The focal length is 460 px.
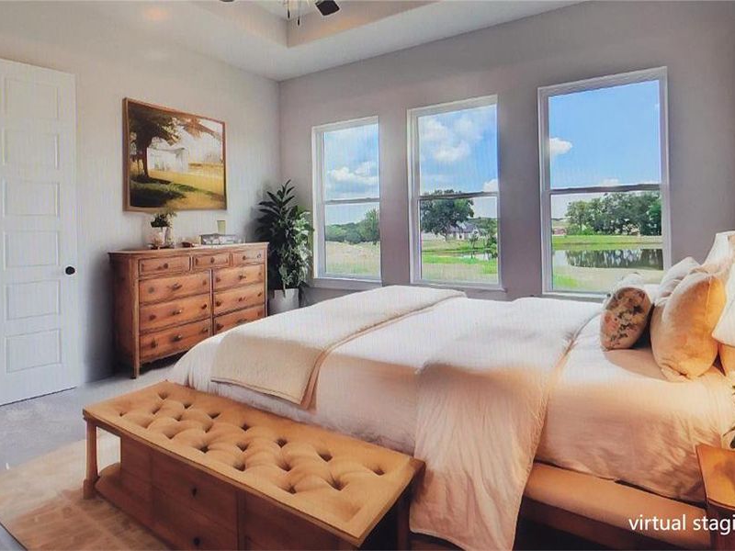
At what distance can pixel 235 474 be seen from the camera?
1.49 m

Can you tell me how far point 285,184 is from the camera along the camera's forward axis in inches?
225

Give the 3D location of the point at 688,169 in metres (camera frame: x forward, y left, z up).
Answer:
(3.65, -2.44, 0.81)

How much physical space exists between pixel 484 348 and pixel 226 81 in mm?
4394

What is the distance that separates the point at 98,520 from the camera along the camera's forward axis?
1852 millimetres

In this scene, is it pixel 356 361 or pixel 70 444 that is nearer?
pixel 356 361

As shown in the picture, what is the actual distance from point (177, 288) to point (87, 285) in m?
0.72

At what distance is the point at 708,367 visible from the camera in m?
1.66

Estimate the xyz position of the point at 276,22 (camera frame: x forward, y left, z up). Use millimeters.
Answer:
(4479, 907, 2495)

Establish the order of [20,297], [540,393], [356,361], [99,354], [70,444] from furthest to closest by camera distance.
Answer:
[99,354]
[20,297]
[70,444]
[356,361]
[540,393]

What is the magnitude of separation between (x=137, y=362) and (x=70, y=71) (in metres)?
2.42

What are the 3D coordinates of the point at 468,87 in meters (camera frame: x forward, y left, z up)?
(4.44, -0.95, 1.79)

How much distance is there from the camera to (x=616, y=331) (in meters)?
1.96

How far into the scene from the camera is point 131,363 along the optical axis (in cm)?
374

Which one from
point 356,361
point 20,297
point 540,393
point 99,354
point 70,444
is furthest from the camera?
point 99,354

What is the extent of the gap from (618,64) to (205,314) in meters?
4.15

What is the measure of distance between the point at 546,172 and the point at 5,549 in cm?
434

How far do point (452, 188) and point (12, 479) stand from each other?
4075 mm

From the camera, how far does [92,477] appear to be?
203 centimetres

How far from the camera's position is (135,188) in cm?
407

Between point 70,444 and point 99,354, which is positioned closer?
point 70,444

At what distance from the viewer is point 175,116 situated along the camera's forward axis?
4.38m

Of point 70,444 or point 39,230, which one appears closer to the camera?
point 70,444
